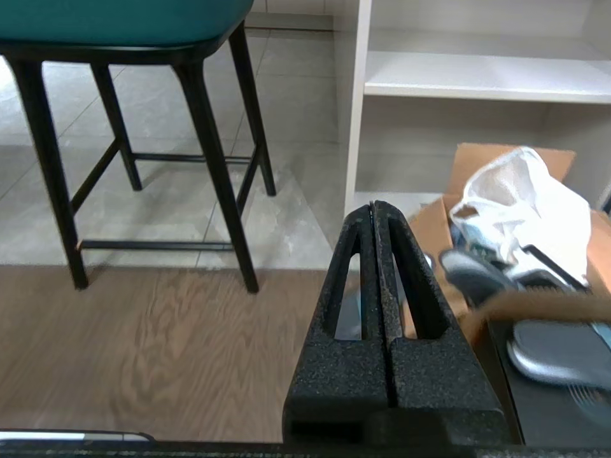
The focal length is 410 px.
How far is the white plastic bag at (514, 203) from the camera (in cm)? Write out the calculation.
True size ≈ 24.6 cm
Edges: (470, 178), (586, 244)
Size in pixels = sqrt((586 - 470)^2 + (244 - 178)^2) = 133 px
Depth = focal length * true size / size in pixels = 410 * 24.6 / 133 = 75.8 cm
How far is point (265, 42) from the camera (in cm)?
219.5
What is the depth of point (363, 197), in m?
1.064
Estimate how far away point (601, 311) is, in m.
0.594
